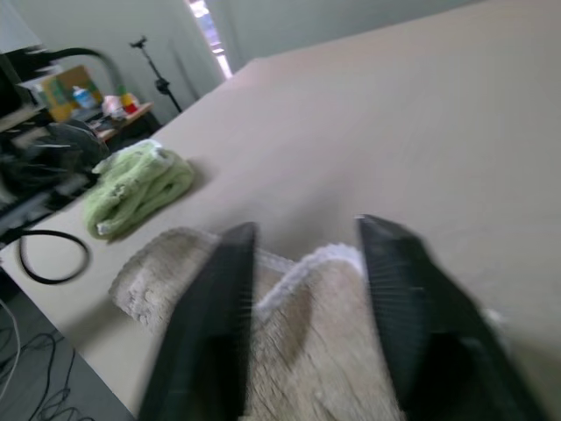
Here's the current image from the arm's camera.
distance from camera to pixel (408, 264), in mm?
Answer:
Approximately 71 mm
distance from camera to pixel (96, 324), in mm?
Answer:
Approximately 328 mm
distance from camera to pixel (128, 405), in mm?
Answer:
Approximately 240 mm
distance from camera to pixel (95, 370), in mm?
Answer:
Approximately 285 mm
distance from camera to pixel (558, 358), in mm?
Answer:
Approximately 162 mm
